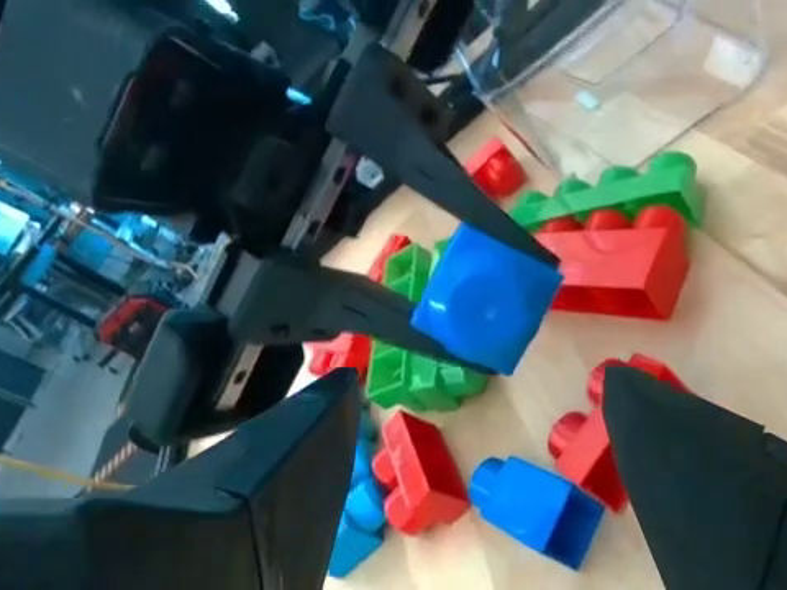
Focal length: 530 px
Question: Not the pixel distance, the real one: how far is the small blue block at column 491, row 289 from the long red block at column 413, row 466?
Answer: 192 millimetres

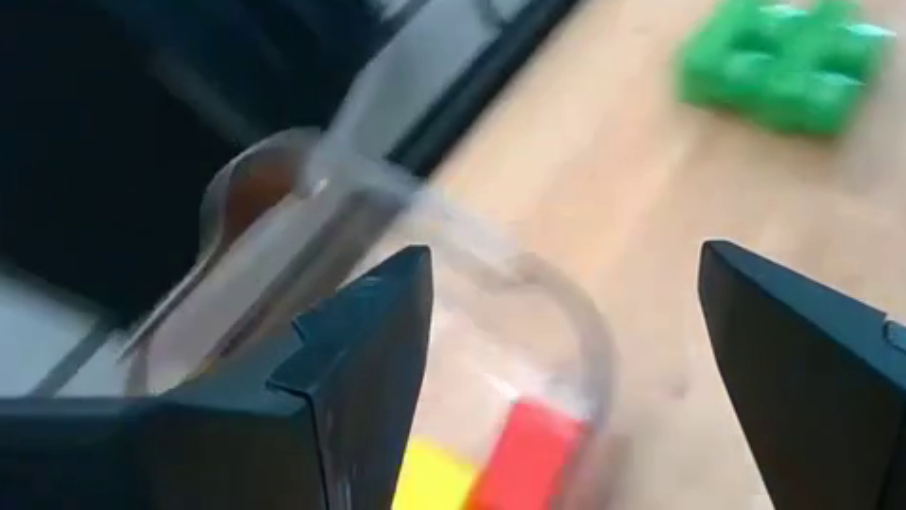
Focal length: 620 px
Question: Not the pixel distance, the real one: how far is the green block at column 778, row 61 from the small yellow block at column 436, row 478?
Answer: 228 millimetres

